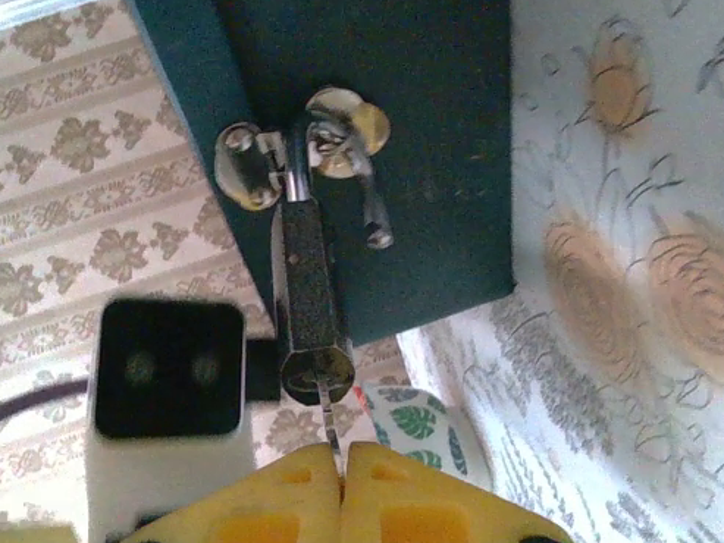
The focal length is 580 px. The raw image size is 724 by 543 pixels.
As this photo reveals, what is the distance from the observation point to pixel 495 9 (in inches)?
4.85

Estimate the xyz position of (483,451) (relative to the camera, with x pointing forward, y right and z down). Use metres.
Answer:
(0.335, 0.070, 0.103)

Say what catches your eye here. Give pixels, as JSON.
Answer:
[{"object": "key", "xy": [326, 411]}]

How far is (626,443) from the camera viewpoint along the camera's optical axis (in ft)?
0.46

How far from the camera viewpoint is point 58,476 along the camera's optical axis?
692 millimetres

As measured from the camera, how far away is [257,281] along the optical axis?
0.508 feet

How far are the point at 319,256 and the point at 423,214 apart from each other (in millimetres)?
60

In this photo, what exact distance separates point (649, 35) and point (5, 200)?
0.76 m

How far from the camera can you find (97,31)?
0.66m

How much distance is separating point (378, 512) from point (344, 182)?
0.293 ft

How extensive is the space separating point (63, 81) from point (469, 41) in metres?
0.68

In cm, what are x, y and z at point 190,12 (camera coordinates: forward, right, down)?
(10.9, -3.4, -5.1)

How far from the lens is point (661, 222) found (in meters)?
0.10

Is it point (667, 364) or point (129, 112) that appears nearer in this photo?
point (667, 364)

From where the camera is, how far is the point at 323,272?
10.0cm

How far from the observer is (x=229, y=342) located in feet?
0.56

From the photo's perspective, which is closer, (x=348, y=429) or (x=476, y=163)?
(x=476, y=163)
